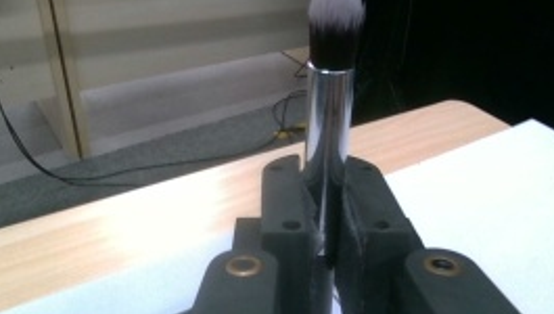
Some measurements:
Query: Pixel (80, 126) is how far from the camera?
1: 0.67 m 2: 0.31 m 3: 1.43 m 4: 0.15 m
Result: 3
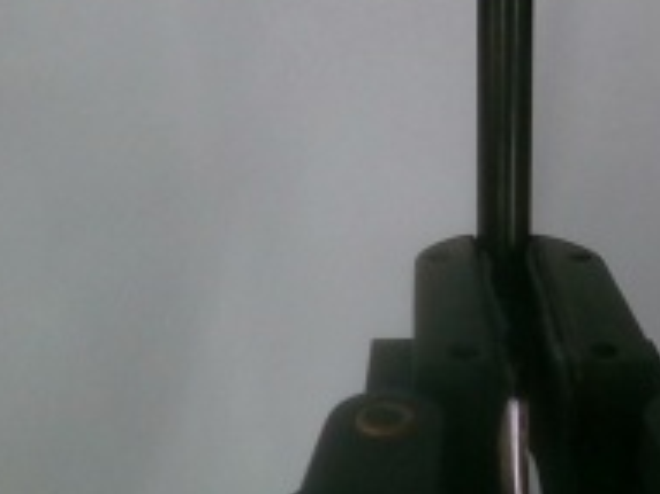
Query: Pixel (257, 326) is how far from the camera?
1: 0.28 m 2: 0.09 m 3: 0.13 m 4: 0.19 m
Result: 4
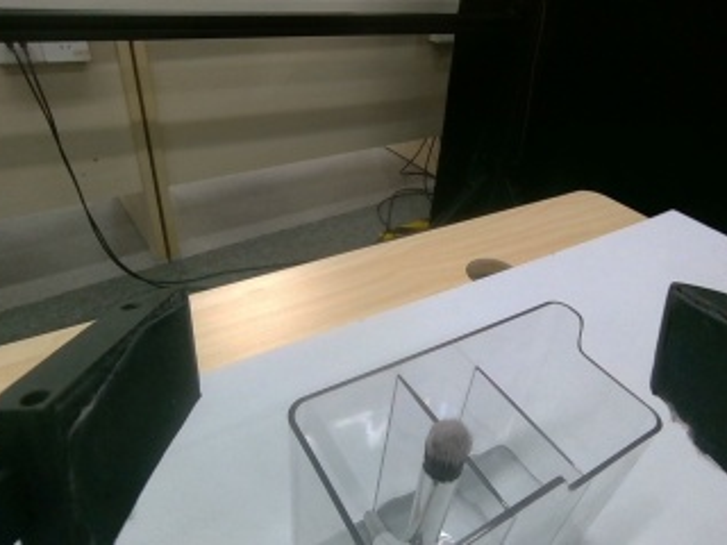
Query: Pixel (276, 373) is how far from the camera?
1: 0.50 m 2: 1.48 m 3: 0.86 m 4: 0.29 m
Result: 4
